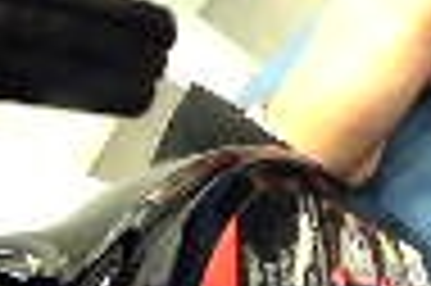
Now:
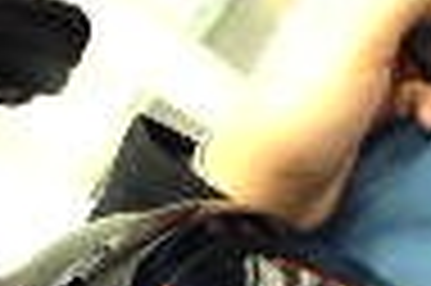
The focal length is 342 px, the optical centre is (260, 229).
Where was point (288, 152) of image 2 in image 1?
[342, 115]
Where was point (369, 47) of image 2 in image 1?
[417, 22]
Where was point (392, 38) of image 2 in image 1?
out of view
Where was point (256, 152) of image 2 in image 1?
[311, 116]
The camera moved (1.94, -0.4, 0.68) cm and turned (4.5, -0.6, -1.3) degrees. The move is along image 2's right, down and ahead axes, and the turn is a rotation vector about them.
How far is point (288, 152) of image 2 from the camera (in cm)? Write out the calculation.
In image 1: (342, 115)
Lens distortion: too large to triangulate
Estimated depth ≈ 9.8 cm
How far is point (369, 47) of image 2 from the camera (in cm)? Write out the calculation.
In image 1: (417, 22)
Lens distortion: too large to triangulate
Estimated depth ≈ 8.9 cm
